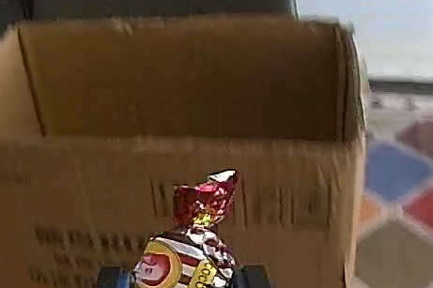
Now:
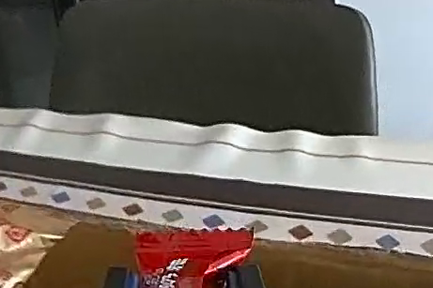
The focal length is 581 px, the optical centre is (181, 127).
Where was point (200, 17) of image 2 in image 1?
out of view
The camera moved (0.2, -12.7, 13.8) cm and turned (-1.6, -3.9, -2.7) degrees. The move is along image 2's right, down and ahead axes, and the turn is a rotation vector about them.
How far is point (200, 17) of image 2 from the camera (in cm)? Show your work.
Match in image 1: out of view, so can't triangulate
Depth ~ 62.5 cm
